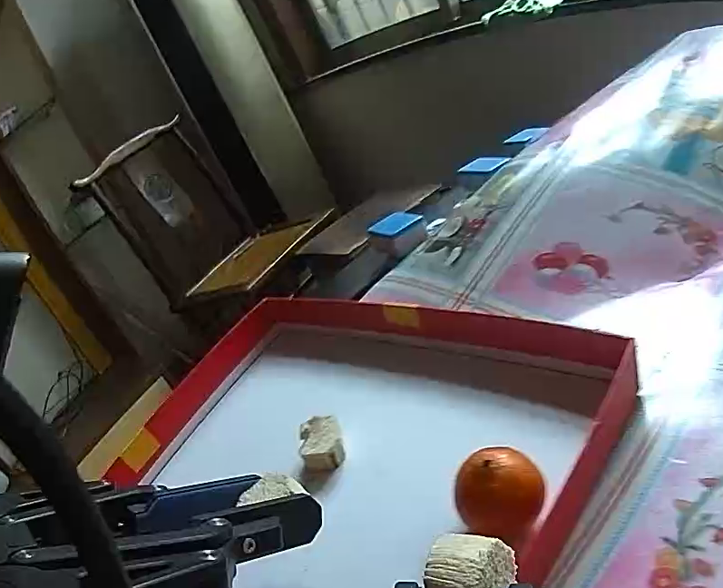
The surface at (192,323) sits 5.7 ft from the camera.
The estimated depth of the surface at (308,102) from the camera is 6.7 ft.
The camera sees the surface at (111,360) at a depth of 6.6 ft.
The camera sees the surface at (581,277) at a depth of 1.1 ft.
